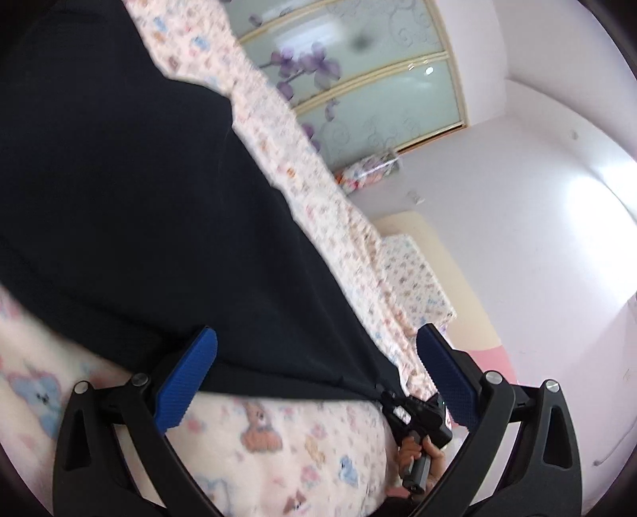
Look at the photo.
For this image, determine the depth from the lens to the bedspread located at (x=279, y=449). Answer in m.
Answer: Somewhere near 0.122 metres.
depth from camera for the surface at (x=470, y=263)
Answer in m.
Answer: The depth is 1.430 metres.
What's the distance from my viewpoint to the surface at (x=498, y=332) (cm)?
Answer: Looks like 110.9 centimetres.
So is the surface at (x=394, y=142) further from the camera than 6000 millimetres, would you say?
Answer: no
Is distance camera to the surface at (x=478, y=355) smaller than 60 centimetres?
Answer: no
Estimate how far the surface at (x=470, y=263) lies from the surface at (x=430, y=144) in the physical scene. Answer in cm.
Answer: I get 156.8 centimetres.
